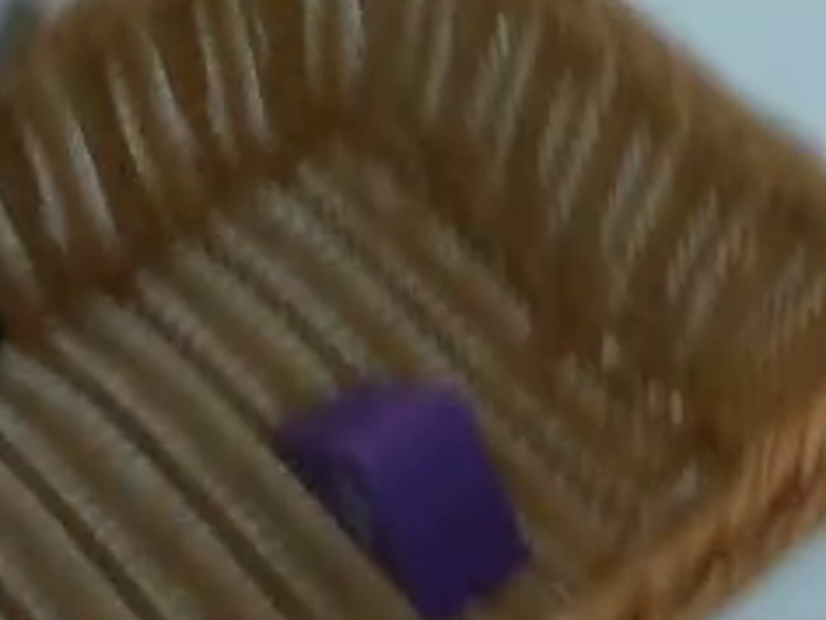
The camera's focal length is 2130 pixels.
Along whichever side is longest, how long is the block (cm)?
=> 6.9 cm.
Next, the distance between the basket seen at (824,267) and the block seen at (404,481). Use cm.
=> 11.7 cm.
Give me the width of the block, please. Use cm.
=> 4.6 cm.
